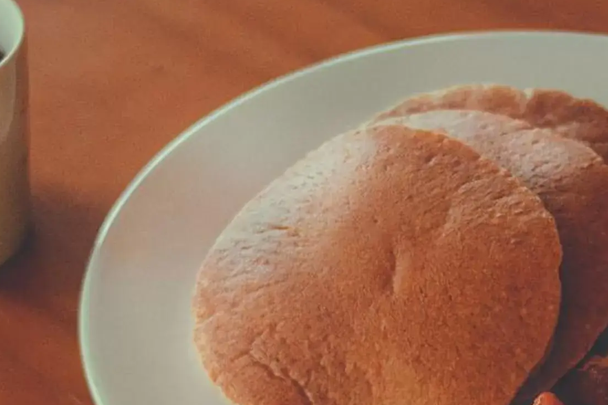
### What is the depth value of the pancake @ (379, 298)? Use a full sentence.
The pancake @ (379, 298) appears at a camera distance of 68.9 cm.

